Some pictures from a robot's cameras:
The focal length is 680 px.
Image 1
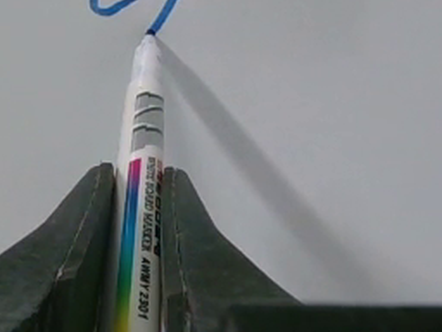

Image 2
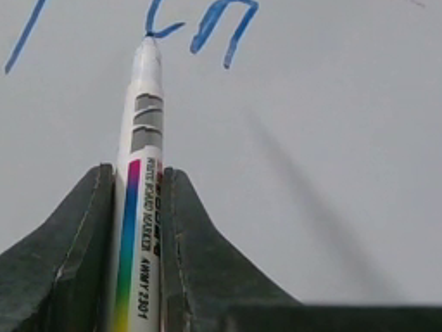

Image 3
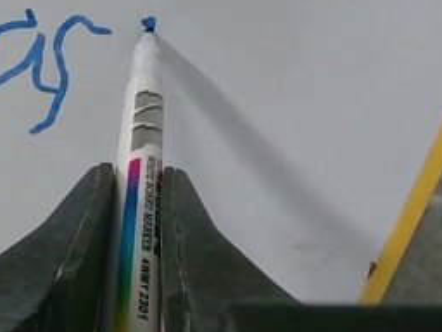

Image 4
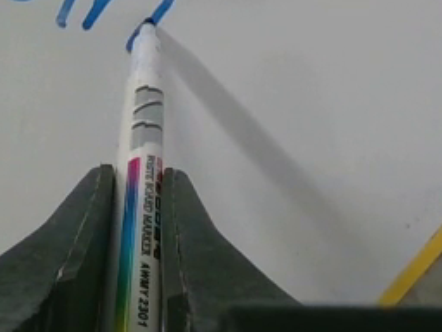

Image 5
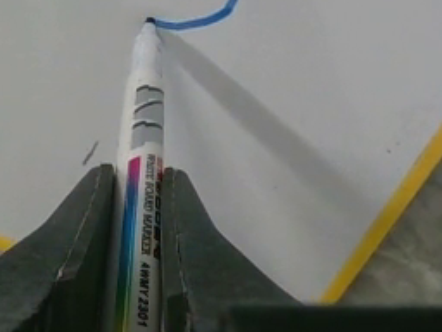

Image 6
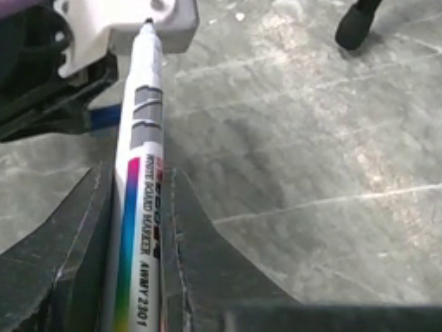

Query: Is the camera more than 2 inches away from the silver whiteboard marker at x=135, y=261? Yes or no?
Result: yes
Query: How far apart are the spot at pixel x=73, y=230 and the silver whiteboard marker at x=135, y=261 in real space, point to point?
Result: 0.5 inches
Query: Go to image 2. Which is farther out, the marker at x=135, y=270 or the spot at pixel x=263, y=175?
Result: the spot at pixel x=263, y=175
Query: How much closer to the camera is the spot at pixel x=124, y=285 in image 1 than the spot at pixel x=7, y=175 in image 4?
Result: 4.7 inches
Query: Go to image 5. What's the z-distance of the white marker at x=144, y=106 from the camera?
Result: 6.2 inches
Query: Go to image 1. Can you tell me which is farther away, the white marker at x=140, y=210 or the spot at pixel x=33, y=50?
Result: the spot at pixel x=33, y=50
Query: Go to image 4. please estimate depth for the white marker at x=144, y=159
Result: 5.6 inches
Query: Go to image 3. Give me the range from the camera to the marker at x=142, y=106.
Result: 6.3 inches
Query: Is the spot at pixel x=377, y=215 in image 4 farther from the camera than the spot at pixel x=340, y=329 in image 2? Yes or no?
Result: yes
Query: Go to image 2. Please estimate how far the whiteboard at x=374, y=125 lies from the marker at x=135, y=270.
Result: 6.7 inches
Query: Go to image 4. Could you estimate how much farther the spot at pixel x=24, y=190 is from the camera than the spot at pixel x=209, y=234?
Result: 4.8 inches
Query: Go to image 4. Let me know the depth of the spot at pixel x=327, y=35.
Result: 8.0 inches
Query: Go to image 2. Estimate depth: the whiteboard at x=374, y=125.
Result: 10.4 inches
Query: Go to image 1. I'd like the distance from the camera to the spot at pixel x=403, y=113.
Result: 7.9 inches
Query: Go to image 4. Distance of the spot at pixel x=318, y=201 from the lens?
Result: 9.3 inches
